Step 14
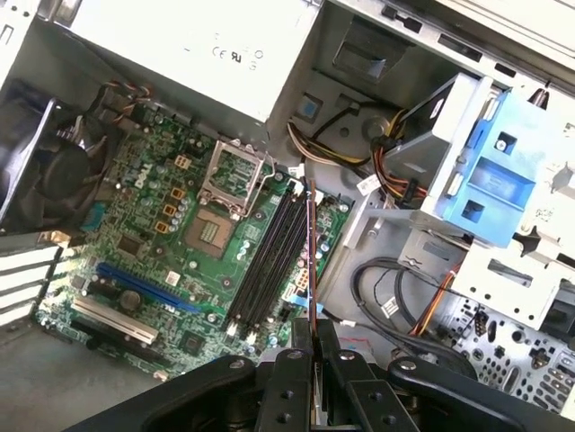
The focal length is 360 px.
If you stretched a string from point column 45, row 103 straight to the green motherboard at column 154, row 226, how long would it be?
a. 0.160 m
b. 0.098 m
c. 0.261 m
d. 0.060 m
a.
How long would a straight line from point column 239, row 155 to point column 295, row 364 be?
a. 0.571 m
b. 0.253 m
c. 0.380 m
b.
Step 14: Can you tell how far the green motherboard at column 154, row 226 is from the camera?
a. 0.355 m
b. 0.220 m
a.
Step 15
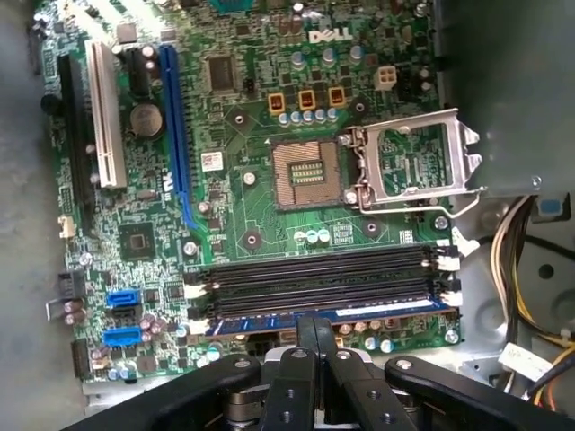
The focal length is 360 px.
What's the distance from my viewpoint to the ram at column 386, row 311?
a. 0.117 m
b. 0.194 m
b.
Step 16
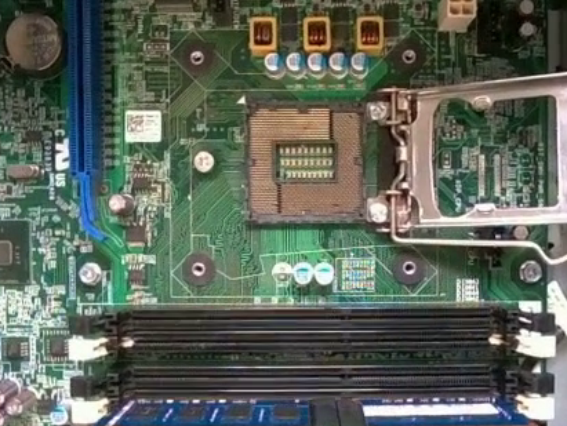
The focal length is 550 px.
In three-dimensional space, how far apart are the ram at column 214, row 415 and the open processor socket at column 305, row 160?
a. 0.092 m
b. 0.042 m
a.
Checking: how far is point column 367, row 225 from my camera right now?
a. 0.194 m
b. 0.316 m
a.
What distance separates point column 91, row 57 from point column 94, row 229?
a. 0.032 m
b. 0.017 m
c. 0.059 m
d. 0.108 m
c.
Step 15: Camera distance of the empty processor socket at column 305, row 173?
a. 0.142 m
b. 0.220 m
b.
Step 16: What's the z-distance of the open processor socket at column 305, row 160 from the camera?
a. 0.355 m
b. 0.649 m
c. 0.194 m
c.
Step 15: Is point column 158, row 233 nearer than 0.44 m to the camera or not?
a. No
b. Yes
b.
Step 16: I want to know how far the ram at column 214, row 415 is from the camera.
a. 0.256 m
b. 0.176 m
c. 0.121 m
b.
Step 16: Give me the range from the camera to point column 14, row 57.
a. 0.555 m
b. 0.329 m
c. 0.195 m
c.
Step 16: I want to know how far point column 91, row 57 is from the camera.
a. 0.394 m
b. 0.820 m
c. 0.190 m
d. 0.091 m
c.
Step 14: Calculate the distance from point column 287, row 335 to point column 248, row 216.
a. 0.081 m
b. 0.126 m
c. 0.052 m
b.
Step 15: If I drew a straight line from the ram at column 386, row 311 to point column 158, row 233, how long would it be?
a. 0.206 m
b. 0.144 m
b.
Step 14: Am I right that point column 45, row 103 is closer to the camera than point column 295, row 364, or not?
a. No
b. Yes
a.
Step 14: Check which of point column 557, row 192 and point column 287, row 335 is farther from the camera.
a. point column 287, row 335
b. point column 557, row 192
a.
